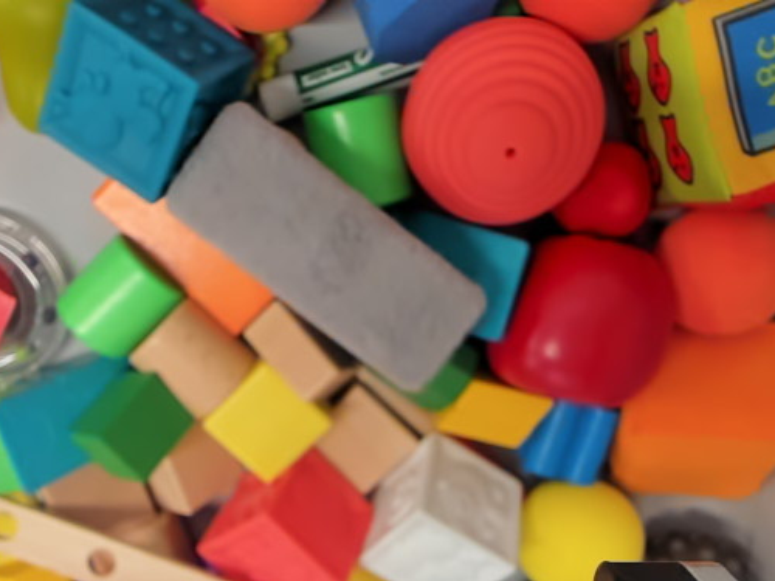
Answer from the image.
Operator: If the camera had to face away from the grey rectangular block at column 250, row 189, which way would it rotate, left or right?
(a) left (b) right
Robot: (b) right
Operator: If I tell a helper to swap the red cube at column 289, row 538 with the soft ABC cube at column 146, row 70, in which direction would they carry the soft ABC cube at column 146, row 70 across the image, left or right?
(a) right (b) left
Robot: (a) right
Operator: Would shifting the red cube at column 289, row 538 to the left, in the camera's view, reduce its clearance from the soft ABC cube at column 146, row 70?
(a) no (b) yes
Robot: (b) yes
